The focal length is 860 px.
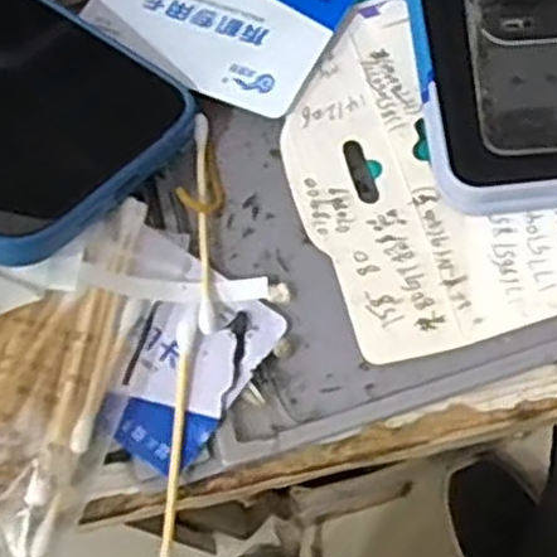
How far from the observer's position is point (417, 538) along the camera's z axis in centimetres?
94.2

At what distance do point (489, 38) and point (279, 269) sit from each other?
9.6cm

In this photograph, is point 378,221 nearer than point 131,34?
Yes

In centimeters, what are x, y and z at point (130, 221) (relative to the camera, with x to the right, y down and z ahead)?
(-4.2, -1.7, 26.1)

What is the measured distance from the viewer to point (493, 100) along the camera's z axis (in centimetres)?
25.0

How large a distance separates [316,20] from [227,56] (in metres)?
0.031

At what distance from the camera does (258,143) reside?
27.5 centimetres

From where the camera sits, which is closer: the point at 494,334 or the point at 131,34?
the point at 494,334

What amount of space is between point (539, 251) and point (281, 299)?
7.6 cm

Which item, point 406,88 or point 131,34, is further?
point 131,34

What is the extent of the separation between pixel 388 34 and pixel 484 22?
0.106ft

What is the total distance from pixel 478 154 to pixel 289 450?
99mm

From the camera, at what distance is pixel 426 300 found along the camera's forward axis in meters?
0.242

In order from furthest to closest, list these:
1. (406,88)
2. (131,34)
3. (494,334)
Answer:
(131,34) > (406,88) > (494,334)

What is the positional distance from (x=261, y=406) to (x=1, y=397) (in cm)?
6.6

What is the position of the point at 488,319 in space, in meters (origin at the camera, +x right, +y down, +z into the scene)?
(0.060, 0.012, 0.239)

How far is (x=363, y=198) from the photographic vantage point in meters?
0.255

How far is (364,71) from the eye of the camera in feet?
0.885

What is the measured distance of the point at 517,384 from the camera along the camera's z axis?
9.46 inches

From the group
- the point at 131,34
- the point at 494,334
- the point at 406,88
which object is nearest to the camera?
the point at 494,334

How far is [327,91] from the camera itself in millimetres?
268

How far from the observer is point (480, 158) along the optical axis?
0.792ft

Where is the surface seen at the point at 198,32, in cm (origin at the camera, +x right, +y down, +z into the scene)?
(-2.5, -8.1, 28.5)
